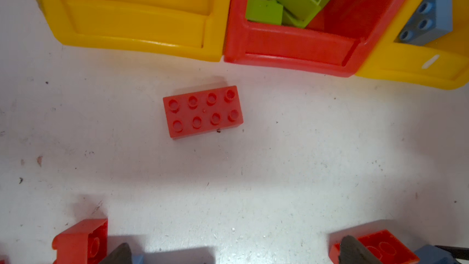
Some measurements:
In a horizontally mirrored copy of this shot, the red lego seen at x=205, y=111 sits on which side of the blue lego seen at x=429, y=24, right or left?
right
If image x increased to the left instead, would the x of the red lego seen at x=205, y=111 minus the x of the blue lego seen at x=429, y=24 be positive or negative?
positive
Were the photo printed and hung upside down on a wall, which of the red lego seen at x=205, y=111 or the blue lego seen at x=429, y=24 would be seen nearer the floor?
the blue lego
